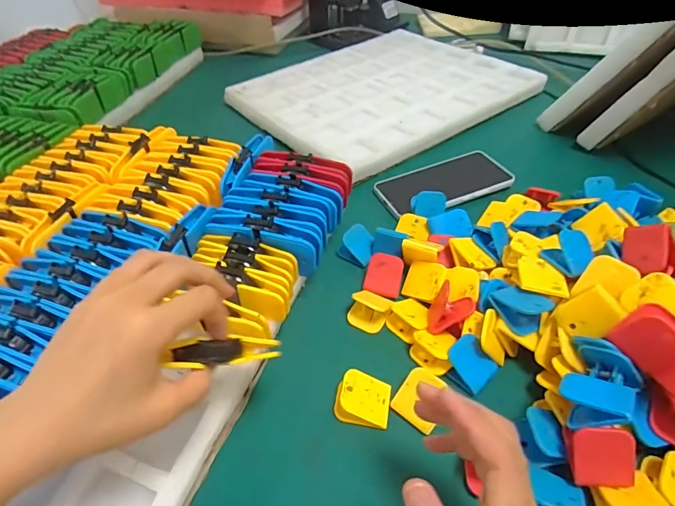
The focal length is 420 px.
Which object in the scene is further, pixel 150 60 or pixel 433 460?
pixel 150 60

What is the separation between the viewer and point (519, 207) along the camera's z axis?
0.494 m

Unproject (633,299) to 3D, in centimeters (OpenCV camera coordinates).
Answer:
(21.7, 3.4, 32.7)

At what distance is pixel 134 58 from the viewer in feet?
2.412

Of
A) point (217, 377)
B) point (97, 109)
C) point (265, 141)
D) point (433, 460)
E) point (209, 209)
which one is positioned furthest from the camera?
point (97, 109)

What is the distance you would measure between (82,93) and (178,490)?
2.009 feet

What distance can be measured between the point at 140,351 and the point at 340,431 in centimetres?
18.8

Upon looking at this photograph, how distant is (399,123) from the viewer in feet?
2.083

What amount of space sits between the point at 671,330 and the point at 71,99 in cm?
76.7

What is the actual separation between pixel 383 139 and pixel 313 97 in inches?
7.05

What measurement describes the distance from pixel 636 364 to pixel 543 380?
63mm

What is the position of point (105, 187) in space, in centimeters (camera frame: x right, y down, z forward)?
(-26.3, -7.4, 46.4)

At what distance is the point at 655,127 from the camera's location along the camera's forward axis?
61.4cm

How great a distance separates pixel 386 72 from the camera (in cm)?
76.8

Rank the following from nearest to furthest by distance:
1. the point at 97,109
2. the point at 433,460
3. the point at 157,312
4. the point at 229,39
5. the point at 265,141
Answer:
the point at 157,312
the point at 433,460
the point at 265,141
the point at 97,109
the point at 229,39

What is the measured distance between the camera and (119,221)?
411 millimetres

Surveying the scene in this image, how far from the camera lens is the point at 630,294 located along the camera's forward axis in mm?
328

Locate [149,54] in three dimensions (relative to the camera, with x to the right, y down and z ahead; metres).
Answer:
(-0.347, -0.365, 0.759)

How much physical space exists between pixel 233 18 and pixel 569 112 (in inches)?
27.06

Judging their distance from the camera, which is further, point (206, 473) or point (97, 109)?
point (97, 109)

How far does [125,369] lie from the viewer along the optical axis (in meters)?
0.208

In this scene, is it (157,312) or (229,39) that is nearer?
(157,312)

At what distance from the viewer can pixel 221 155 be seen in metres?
0.499
